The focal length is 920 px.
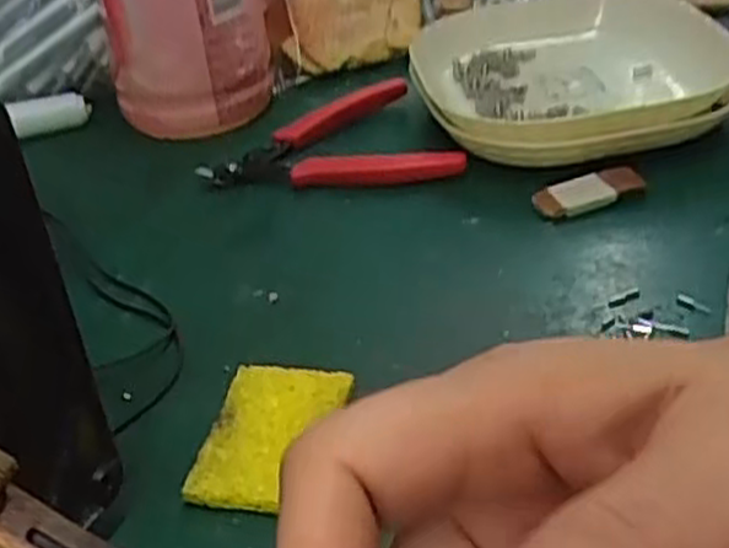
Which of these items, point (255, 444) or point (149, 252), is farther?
point (149, 252)

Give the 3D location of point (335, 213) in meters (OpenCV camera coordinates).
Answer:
(-0.012, -0.026, 0.394)

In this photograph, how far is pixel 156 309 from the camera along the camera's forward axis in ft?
1.129

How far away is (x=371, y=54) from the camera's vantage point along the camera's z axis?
0.505 m

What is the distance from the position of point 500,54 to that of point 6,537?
431 mm

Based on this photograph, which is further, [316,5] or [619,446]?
[316,5]

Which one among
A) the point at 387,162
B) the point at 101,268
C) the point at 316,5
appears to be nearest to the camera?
the point at 101,268

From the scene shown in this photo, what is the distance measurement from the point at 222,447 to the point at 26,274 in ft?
0.284

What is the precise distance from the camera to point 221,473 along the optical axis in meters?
0.265

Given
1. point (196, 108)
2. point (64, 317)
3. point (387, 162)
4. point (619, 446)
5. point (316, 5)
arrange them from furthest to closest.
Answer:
point (316, 5) > point (196, 108) > point (387, 162) > point (64, 317) > point (619, 446)

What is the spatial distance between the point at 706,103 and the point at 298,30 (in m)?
0.218

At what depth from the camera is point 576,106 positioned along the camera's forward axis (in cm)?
42.8

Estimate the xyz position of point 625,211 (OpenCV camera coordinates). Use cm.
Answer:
(10.5, -2.5, 37.6)

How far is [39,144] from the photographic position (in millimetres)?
481

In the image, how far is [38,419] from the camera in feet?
0.762

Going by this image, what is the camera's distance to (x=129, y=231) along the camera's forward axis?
0.392 metres

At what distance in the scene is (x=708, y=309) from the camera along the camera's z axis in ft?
1.039

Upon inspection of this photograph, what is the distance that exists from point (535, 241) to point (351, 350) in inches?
3.59

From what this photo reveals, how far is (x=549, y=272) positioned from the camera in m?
0.343

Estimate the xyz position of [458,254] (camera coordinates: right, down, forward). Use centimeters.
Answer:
(3.7, -0.7, 36.3)

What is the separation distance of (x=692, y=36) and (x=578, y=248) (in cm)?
17.6

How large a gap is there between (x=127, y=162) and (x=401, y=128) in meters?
0.136

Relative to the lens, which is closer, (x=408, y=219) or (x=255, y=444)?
(x=255, y=444)
